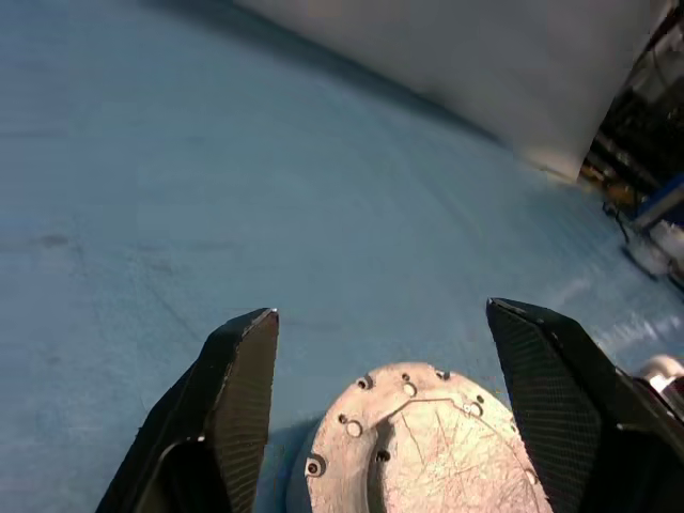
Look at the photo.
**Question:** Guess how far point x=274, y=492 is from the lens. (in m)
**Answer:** 0.157m

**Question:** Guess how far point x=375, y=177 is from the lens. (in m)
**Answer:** 0.384m

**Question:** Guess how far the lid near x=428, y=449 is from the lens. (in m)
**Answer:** 0.141m

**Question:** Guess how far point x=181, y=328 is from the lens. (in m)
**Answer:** 0.178m

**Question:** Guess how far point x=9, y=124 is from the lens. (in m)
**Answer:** 0.195m

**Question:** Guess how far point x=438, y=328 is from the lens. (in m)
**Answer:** 0.283m

